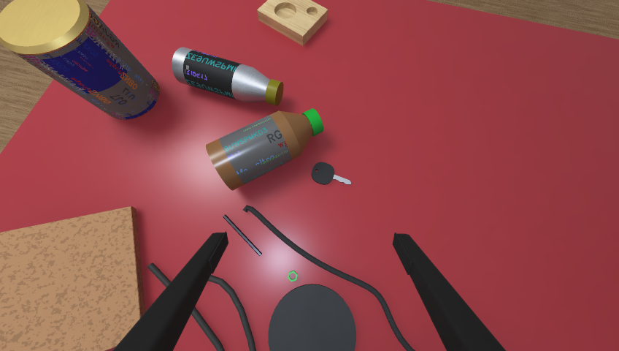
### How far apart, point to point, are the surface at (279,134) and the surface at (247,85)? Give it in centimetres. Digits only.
8.7

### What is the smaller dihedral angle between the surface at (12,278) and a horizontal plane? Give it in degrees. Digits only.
15

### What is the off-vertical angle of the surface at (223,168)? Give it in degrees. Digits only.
61

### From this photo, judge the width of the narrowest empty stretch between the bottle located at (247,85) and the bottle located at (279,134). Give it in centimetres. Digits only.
2.1

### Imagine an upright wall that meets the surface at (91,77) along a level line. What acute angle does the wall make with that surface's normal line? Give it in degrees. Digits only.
90

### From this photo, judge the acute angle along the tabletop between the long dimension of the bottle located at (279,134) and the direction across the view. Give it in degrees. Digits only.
30

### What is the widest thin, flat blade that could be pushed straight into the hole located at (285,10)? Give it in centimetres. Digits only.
3.3

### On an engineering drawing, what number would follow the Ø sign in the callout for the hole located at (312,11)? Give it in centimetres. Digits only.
1.7

